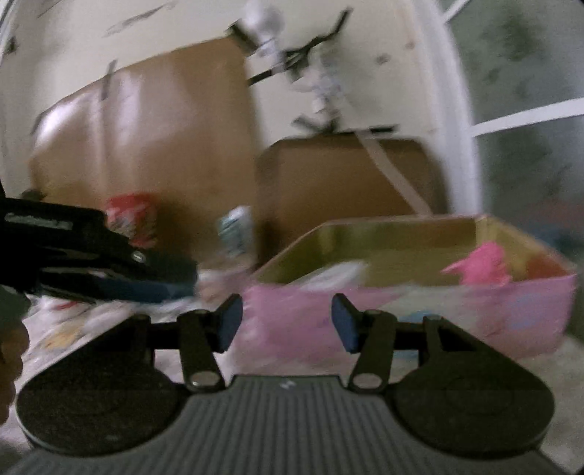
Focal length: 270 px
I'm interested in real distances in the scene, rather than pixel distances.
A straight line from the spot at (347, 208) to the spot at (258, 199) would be 7 inches long.
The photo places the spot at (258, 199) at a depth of 21 inches.
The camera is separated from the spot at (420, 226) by 17 inches.
